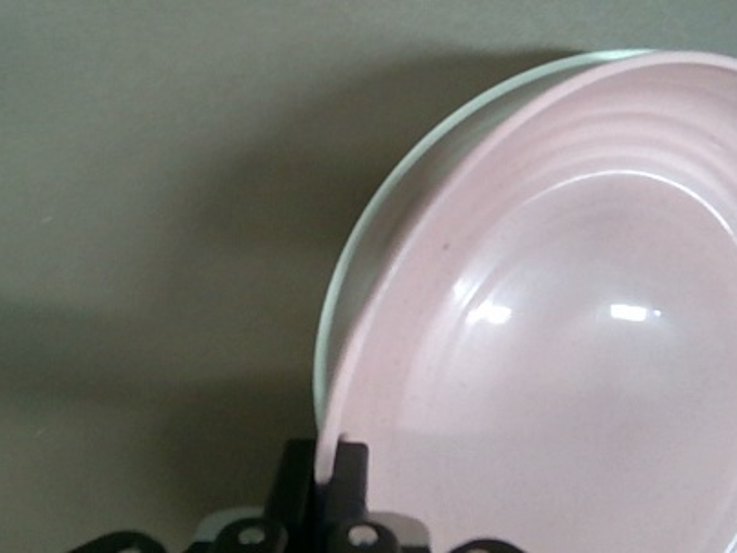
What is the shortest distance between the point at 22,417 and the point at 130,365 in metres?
0.04

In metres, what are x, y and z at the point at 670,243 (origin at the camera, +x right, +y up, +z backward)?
(0.086, 0.009, -0.199)

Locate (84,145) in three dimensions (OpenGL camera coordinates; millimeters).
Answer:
(-80, 37, -197)

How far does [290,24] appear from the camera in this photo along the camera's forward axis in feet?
0.65

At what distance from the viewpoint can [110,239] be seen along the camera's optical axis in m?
0.21

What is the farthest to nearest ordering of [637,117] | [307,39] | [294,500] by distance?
[307,39]
[637,117]
[294,500]

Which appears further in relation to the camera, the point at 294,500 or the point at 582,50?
the point at 582,50

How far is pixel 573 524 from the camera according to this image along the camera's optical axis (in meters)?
0.21

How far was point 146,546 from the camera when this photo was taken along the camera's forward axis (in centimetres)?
11.7

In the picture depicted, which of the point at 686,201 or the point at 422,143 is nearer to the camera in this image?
the point at 686,201

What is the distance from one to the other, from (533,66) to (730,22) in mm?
71

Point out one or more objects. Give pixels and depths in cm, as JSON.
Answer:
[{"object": "pink plate", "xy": [639, 362], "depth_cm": 21.1}]

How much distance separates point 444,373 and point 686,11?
0.14m

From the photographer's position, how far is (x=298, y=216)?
0.709 ft

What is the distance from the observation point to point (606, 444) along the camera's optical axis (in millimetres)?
216

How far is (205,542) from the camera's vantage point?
0.420 feet

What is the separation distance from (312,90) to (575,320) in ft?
0.33

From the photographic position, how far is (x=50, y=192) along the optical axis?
0.20 m
